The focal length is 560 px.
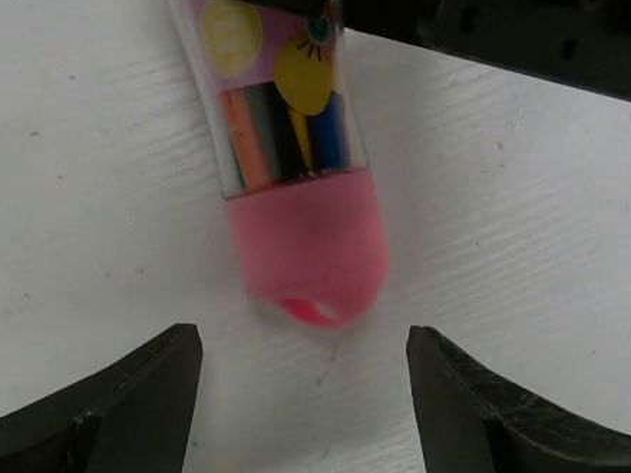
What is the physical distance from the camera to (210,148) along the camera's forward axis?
18.3cm

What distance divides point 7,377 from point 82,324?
0.090 feet

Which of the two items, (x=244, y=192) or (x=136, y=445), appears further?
(x=244, y=192)

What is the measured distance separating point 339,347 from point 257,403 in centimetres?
3.2

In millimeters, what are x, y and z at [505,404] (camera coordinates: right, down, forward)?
(30, 27, 87)

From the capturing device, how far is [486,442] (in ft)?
0.250

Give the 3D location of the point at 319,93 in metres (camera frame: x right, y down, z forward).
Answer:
(0.001, -0.035, 0.140)

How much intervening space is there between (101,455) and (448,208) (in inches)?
5.41

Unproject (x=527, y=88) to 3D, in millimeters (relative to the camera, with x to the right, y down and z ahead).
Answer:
(73, -51, 195)

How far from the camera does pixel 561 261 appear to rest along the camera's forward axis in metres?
0.190

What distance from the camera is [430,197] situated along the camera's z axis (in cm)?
18.8

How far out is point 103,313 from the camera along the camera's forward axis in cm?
17.5

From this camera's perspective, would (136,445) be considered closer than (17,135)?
Yes

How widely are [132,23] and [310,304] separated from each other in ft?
0.355

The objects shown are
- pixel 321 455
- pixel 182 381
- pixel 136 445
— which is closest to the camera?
pixel 136 445

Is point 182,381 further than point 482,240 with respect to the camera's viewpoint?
No

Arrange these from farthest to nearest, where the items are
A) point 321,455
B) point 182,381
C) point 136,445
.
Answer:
point 321,455, point 182,381, point 136,445

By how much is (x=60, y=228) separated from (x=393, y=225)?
4.16 inches

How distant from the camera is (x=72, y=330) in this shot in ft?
0.569

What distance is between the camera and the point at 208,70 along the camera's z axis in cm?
14.2

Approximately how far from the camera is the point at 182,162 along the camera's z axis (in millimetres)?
181

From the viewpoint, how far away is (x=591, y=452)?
0.063 metres

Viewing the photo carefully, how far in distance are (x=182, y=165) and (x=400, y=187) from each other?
0.071 meters
